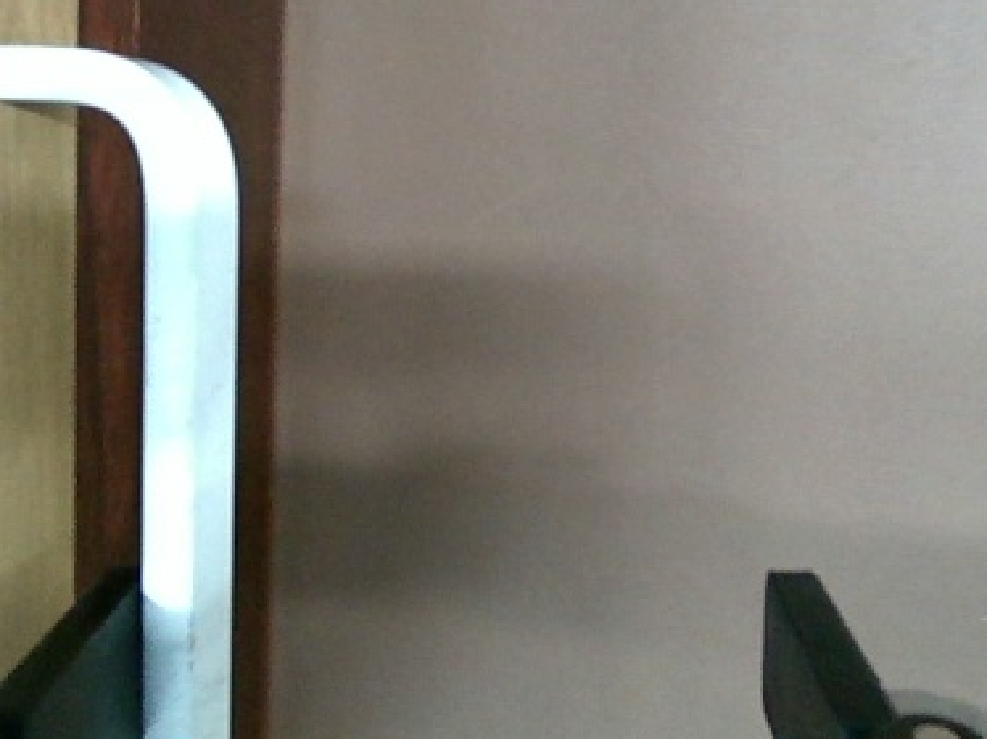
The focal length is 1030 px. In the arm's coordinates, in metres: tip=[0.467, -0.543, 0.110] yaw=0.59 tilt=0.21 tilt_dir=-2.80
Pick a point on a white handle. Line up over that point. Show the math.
White handle: at (193, 463)
Going straight down, the gripper lands at: (582, 448)
Offset right in the picture ≈ -0.026 m
Offset up in the picture ≈ 0.034 m
Picture right, in the arm's axes = (cos(yaw), sin(yaw)) = (cos(0.59), sin(0.59)) = (0.831, 0.556)
Picture up, in the arm's axes = (-sin(yaw), cos(yaw)) = (-0.556, 0.831)
Move = offset right × picture right + offset up × picture up = -0.026 × (0.831, 0.556) + 0.034 × (-0.556, 0.831) = (-0.041, 0.014) m
Target = tip + move = (0.467, -0.543) + (-0.041, 0.014) = (0.426, -0.529) m
Length of the move = √((-0.041)² + 0.014²) = 0.043 m
Lined up before the move (within 0.02 m)? 0.043 ≥ 0.02, so no
